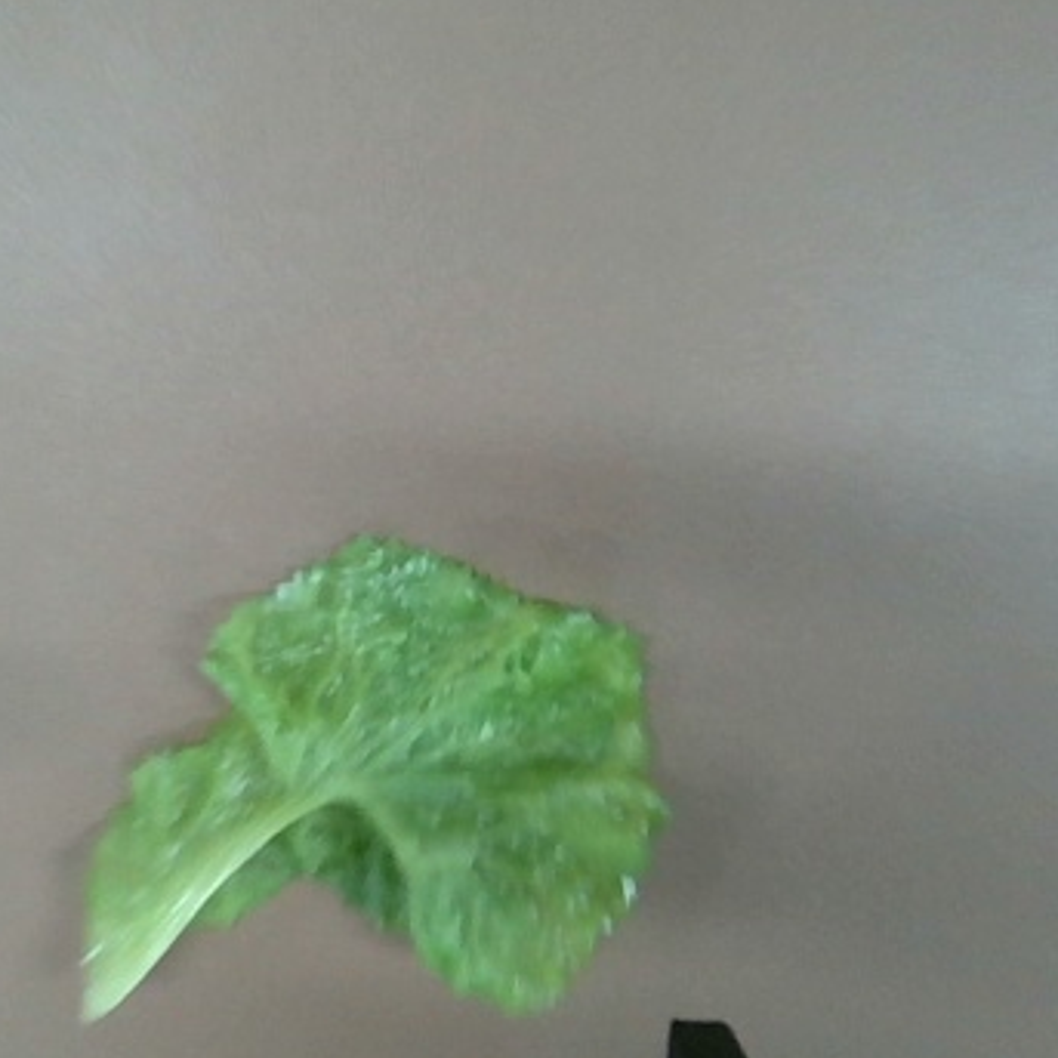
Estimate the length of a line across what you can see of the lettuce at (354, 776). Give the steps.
True size: about 14.3 cm
Endpoints: (127, 780), (648, 772)
Size in pixels = sqrt((648 - 127)^2 + (780 - 772)^2) = 521 px
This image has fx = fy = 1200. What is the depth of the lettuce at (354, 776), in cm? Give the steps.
Distance = focal length * true size / size in pixels = 1200 * 14.3 / 521 = 32.9 cm
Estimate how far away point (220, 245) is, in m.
0.297
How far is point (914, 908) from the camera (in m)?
0.347
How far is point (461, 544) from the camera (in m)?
0.318
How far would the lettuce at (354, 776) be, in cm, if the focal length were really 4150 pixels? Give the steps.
Distance = focal length * true size / size in pixels = 4150 * 14.3 / 521 = 113.9 cm
